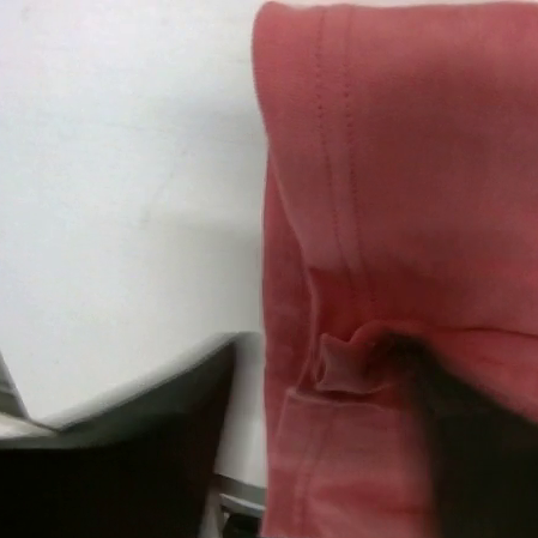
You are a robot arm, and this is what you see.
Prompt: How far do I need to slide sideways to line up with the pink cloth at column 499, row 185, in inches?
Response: Probably 1.8 inches to the right.

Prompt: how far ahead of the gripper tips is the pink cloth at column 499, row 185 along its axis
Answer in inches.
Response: About 0.5 inches, forward only.

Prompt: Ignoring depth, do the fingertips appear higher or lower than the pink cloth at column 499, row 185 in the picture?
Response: The fingertips are lower in the picture.

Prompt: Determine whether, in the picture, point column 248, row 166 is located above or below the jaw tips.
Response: In the picture, point column 248, row 166 is above the jaw tips.

